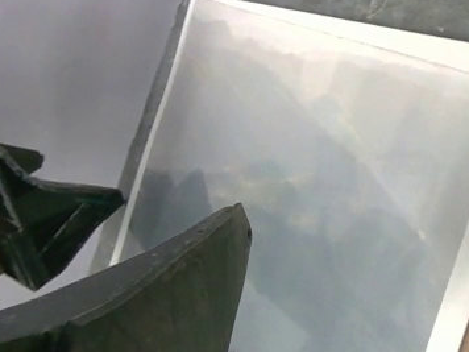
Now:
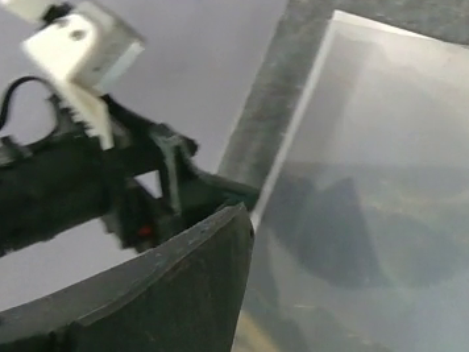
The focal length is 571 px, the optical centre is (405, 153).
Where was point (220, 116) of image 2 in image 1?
[129, 115]
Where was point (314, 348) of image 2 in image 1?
out of view
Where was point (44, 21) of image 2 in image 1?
out of view
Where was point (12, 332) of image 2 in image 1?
on the gripper
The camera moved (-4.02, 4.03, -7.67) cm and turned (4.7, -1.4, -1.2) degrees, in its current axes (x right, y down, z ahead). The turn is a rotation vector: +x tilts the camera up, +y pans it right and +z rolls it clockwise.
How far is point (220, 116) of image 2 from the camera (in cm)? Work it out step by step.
Match in image 1: (129, 115)
Lens distortion: small
With the camera's turn undone = (129, 115) rotated by (-4.7, 1.4, 1.2) degrees = (147, 157)
Disparity in x = 147 − 220 = -73 px
Pixels from centre = 147 − 405 = -258 px
Depth = (focal length × move right − pixels from centre × move ahead) / disparity = (571 × (-4.02) − (-258) × (-7.67)) / (-73) = (-2295.42 − 1978.86) / (-73) = -4274.28 / (-73) = 58.6 cm
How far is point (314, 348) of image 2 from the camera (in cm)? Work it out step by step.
Match in image 1: out of view, so can't triangulate
Estimated depth ≈ 33.7 cm
